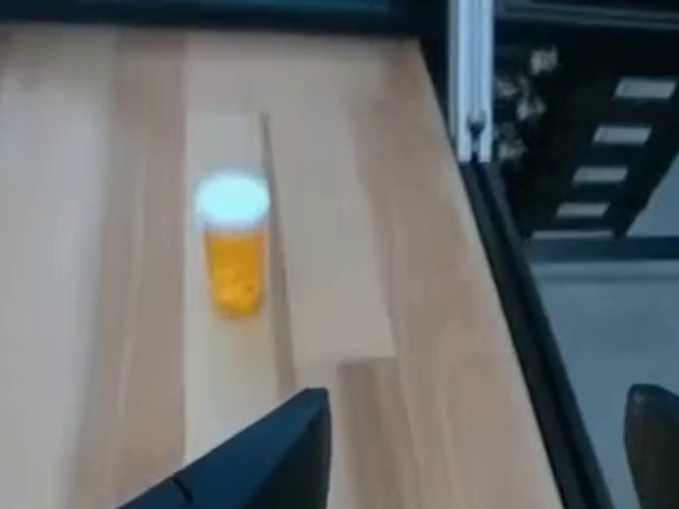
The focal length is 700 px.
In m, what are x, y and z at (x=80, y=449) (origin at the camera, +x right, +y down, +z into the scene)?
(-0.095, 0.073, 0.265)

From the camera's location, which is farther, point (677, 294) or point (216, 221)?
point (677, 294)

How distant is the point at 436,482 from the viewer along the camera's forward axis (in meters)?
0.265

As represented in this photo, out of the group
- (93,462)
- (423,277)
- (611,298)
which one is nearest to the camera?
(93,462)

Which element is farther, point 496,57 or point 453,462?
point 496,57

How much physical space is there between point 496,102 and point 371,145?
16.4 cm

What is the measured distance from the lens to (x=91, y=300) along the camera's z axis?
30.7 centimetres

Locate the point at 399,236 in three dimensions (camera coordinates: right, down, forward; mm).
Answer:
(31, -9, 347)

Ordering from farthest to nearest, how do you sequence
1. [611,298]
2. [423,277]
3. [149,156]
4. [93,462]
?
[611,298] > [149,156] > [423,277] > [93,462]

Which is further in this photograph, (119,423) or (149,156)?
(149,156)

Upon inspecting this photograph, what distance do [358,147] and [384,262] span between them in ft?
0.262

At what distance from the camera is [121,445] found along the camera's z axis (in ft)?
0.876

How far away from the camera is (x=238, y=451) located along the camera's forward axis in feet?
0.268

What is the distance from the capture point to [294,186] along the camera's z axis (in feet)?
1.189

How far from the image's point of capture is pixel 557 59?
479 millimetres

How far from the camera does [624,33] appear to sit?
46.2cm

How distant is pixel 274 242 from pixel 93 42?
178 mm

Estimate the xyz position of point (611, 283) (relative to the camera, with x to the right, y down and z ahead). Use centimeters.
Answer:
(58.8, 6.2, 145.7)

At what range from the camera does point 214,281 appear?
0.982ft

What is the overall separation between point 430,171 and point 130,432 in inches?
7.96

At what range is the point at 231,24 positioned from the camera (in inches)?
17.30

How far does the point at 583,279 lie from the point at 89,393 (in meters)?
1.334

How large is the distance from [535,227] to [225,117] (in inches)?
12.54
